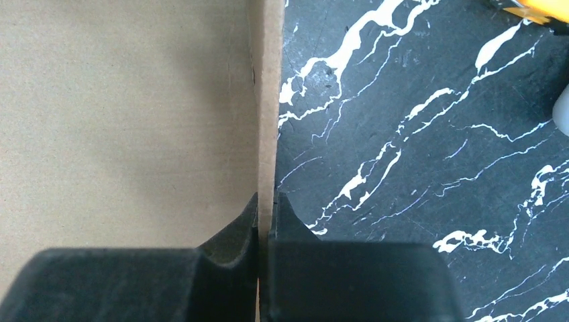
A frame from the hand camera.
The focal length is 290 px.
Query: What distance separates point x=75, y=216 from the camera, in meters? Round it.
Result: 0.15
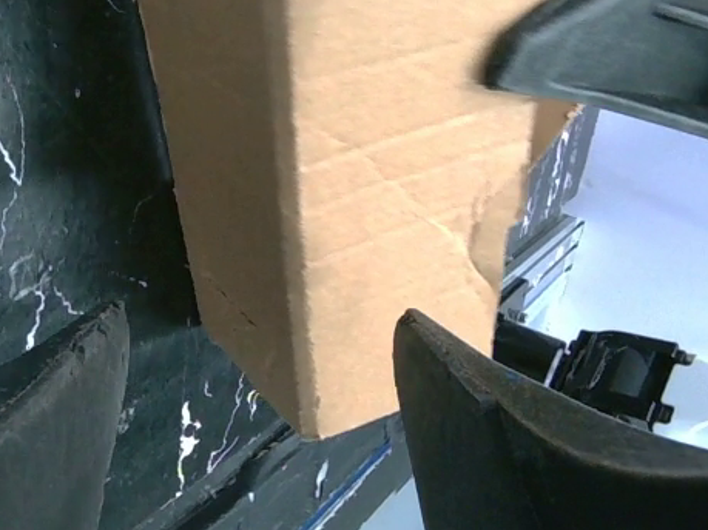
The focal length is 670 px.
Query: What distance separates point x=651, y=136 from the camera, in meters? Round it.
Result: 0.72
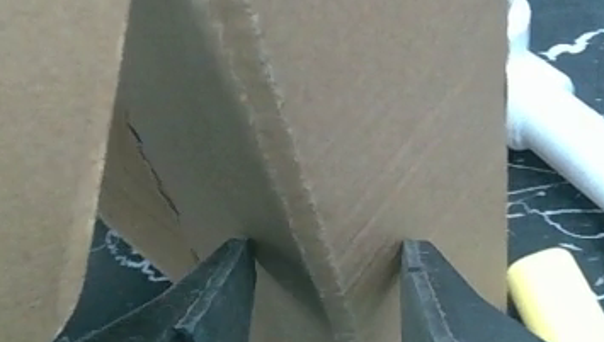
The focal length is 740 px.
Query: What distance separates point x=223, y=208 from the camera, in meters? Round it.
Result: 0.15
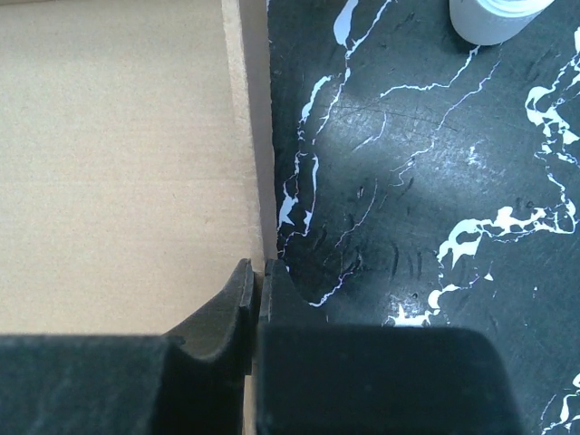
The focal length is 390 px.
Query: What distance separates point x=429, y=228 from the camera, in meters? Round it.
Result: 0.20
